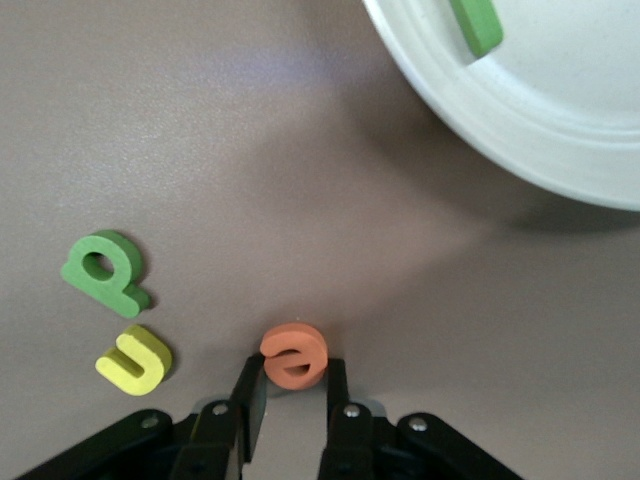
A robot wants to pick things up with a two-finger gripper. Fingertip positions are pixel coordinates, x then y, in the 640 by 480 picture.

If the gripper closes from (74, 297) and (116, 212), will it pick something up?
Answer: Yes

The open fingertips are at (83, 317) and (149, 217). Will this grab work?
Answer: Yes

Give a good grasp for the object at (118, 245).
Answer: [[88, 306], [137, 224]]

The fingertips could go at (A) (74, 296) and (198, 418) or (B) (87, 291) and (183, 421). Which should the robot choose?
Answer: A

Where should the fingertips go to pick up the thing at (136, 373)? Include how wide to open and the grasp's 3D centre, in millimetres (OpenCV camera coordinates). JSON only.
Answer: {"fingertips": [[94, 322], [183, 396]], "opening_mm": 47, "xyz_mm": [-74, 48, 156]}

